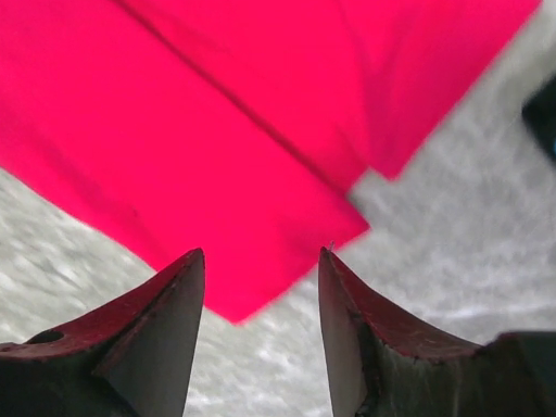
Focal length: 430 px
[request] Is pixel (214, 2) nearer the camera than pixel (367, 274) is?
[1] Yes
[2] No
[reply] 1
[request] Is pixel (283, 169) more than 0.4m from where the picture was taken?
[1] No
[2] Yes
[reply] 1
[request] Find the depth of pixel (9, 209).
[1] 0.25m
[2] 0.41m
[3] 0.15m
[reply] 1
[request] How distant is pixel (290, 138) from pixel (493, 251)?
[1] 0.13m
[2] 0.29m
[reply] 1
[request] How far is pixel (493, 251) from me, looking through this camera?
[1] 0.24m
[2] 0.41m
[reply] 1
[request] Depth to pixel (211, 202), please.
[1] 0.12m
[2] 0.86m
[3] 0.45m
[4] 0.24m
[reply] 4
[request] So how far away from us is pixel (290, 138) in this picture?
[1] 0.22m
[2] 0.11m
[3] 0.06m
[reply] 1
